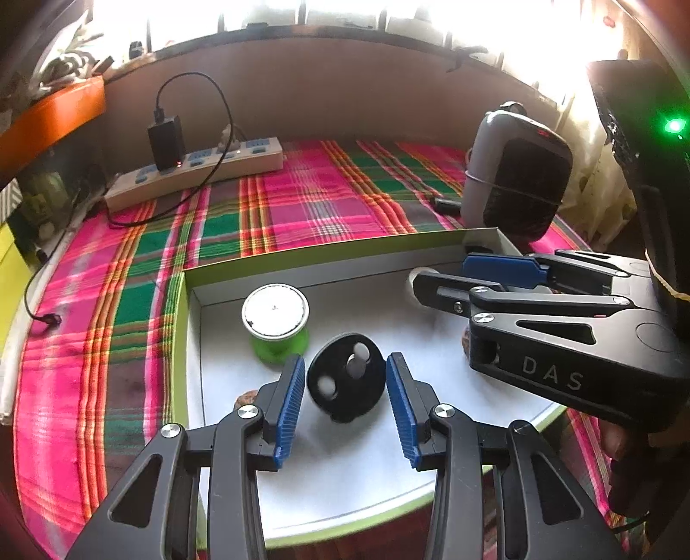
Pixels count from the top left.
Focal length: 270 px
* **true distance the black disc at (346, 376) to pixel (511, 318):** 7.5 cm
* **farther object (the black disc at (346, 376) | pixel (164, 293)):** pixel (164, 293)
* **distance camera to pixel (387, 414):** 13.1 cm
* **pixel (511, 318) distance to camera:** 7.1 cm
